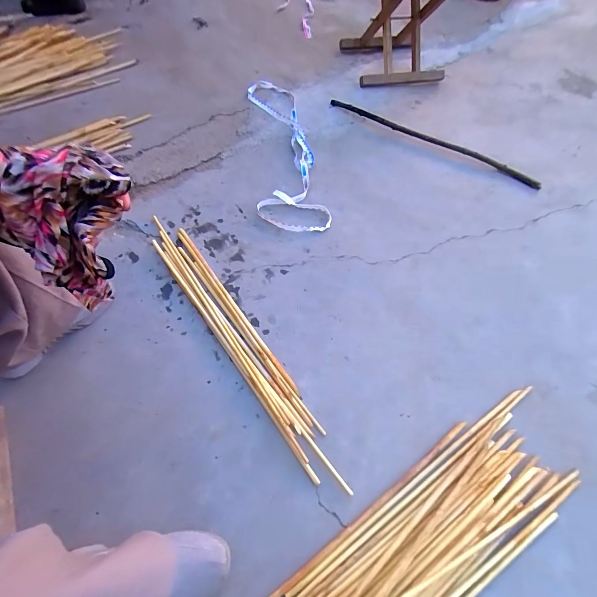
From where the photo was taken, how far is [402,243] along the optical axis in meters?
0.750

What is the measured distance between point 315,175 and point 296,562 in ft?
2.843

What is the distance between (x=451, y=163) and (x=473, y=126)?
0.764 ft

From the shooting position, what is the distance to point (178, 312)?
0.645 m

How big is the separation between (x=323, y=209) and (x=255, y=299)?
30.0cm

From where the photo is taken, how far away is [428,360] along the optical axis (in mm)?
632

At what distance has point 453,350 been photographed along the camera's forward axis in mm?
648

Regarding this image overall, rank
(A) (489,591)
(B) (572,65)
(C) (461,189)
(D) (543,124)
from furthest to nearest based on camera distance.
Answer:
1. (B) (572,65)
2. (D) (543,124)
3. (C) (461,189)
4. (A) (489,591)

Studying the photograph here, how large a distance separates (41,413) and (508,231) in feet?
3.544

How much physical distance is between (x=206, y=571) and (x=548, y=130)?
138.1 centimetres

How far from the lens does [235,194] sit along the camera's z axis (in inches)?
32.14

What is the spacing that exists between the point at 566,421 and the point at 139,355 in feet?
2.677

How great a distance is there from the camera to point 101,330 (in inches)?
24.40

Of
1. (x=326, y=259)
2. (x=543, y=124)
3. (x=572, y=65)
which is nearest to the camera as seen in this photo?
(x=326, y=259)

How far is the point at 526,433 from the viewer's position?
54.7 cm

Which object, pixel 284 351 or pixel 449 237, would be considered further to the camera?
pixel 449 237

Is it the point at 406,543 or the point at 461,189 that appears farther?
the point at 461,189

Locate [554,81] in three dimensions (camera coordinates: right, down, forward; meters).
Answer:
(0.877, -0.744, 1.054)

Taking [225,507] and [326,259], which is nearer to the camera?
[225,507]

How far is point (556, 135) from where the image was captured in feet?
3.094

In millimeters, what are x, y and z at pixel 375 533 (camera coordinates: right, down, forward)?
(119, 364, 477)

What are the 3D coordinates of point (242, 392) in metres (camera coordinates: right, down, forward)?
(-0.106, 0.177, 0.578)

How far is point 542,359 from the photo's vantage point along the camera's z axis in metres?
0.623
